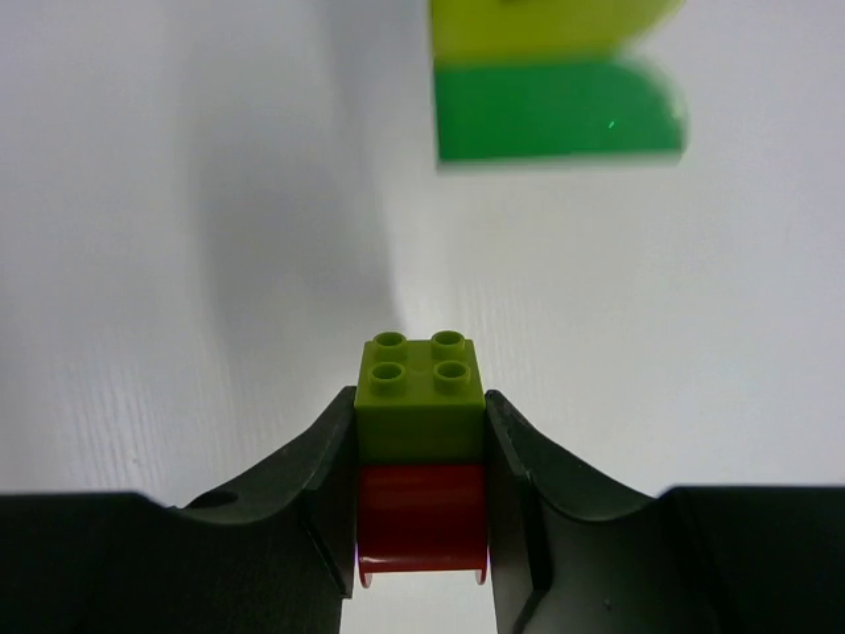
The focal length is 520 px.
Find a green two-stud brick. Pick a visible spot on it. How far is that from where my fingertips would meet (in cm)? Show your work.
Where the fingertips would meet: at (422, 399), depth ≈ 14.9 cm
Green two-stud brick: at (420, 392), depth ≈ 13.1 cm
Forward = object depth - fingertip depth = 13.1 - 14.9 = -1.8 cm
Right of the fingertips ≈ 0.0 cm
Down from the fingertips ≈ -0.4 cm
Distance = sqrt(forward^2 + right^2 + down^2) = sqrt((-1.8)^2 + 0.0^2 + (-0.4)^2) = 1.8 cm
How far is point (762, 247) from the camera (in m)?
0.322
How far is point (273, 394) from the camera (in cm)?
27.2
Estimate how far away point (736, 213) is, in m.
0.317
